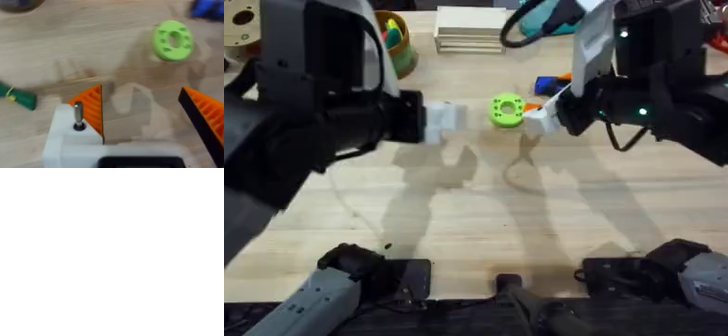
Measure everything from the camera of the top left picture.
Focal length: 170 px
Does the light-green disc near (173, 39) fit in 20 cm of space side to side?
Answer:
yes
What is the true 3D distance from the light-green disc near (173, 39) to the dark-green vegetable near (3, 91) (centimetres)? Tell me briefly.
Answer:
Close to 36.6 cm.
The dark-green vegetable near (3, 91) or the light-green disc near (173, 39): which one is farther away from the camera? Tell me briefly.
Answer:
The light-green disc, I'd say.
